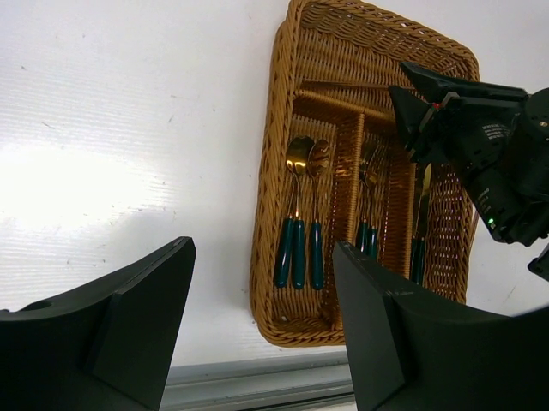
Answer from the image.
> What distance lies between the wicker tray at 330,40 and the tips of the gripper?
376 mm
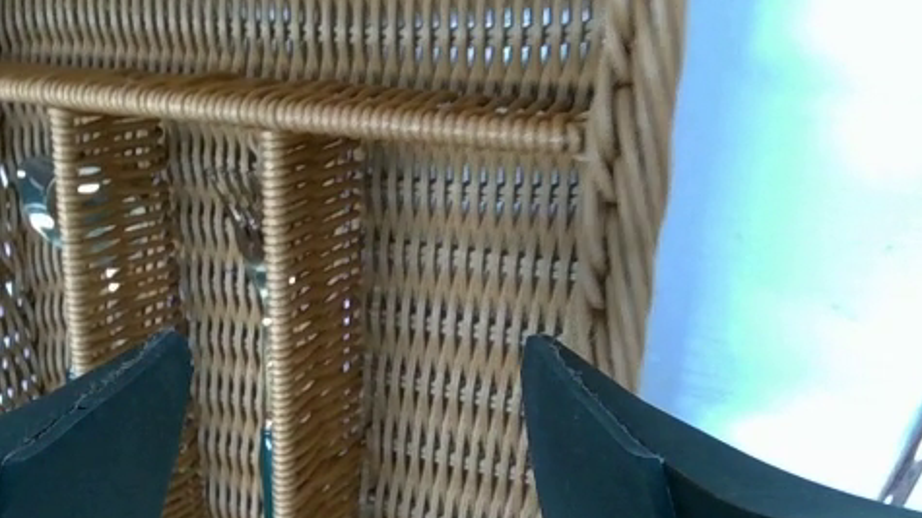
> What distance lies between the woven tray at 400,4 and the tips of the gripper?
130 mm
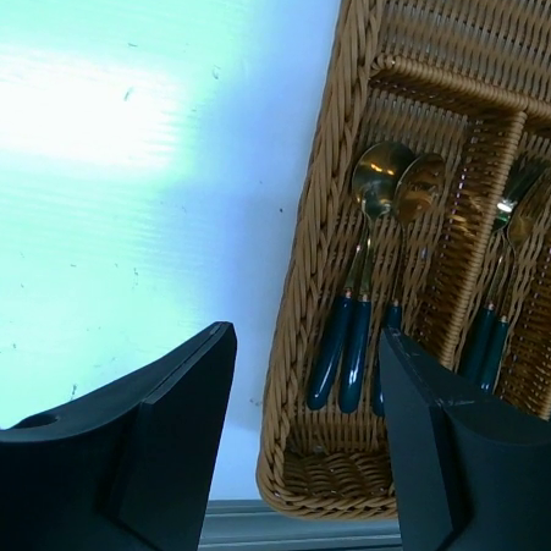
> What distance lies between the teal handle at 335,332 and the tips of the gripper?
170 mm
